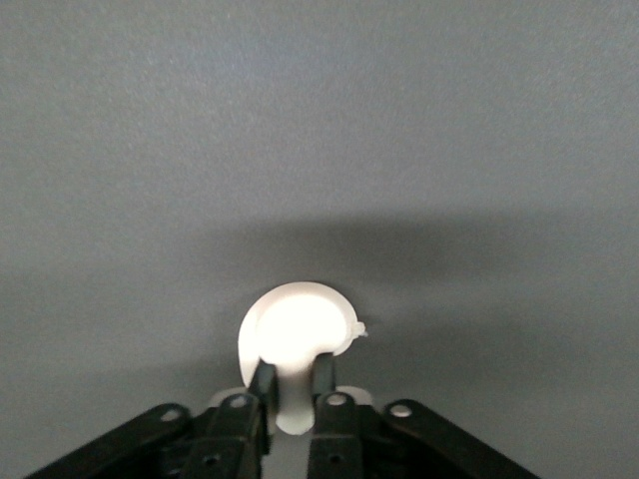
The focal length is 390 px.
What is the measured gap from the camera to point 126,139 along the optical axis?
0.526 ft

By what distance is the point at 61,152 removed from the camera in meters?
0.160

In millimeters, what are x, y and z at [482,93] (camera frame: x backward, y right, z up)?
(-163, 68, 64)

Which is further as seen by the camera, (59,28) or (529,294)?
(529,294)

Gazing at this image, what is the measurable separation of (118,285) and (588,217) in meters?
0.215

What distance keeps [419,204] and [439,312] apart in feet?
0.170

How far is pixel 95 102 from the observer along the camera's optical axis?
0.157 meters

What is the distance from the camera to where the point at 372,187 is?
0.552 ft

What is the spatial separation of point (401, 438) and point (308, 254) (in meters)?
0.088

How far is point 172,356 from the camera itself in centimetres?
17.8

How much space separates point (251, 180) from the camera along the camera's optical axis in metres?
0.166

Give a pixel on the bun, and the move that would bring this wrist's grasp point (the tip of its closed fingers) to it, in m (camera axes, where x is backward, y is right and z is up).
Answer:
(300, 334), offset (0.014, 0.002, 0.027)

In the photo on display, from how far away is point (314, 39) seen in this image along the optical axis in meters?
0.157

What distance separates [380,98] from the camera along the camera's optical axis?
162mm

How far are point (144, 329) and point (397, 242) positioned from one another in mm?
121

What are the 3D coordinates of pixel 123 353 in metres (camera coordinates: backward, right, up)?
(-0.177, -0.092, -0.051)
